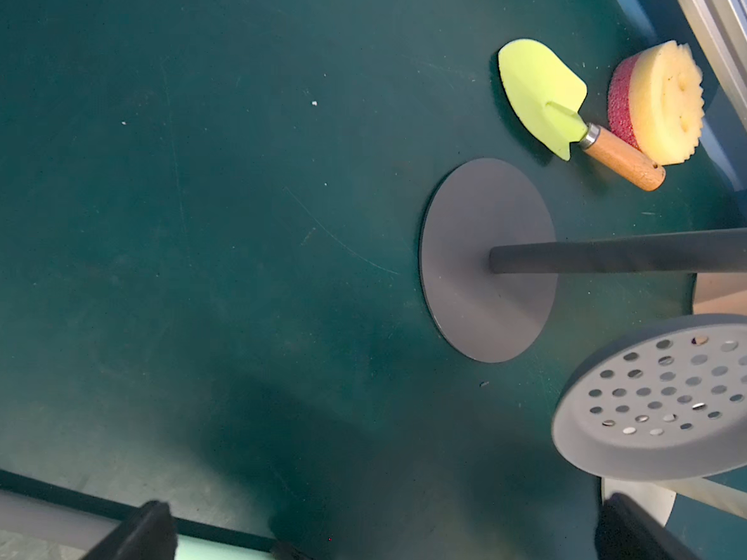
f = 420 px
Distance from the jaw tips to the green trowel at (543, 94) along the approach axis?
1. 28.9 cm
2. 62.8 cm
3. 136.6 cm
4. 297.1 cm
1
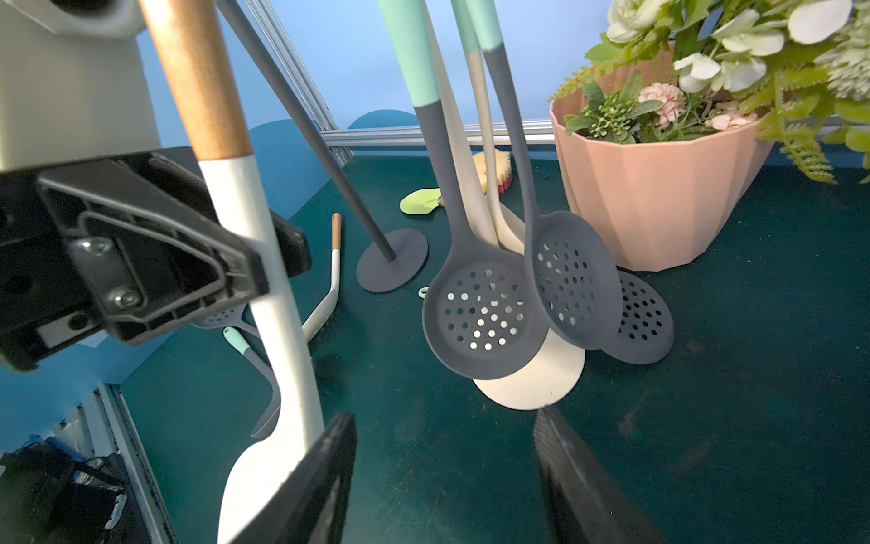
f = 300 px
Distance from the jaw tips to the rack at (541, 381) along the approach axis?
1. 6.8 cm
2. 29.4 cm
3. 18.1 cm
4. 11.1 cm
3
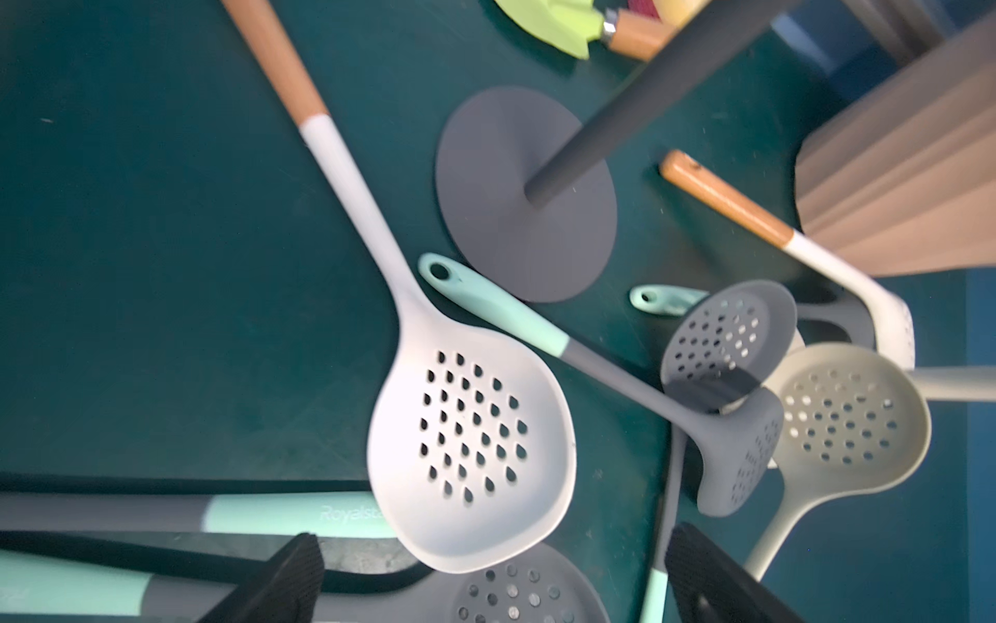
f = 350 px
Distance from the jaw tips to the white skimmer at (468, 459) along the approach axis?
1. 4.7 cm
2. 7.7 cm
2
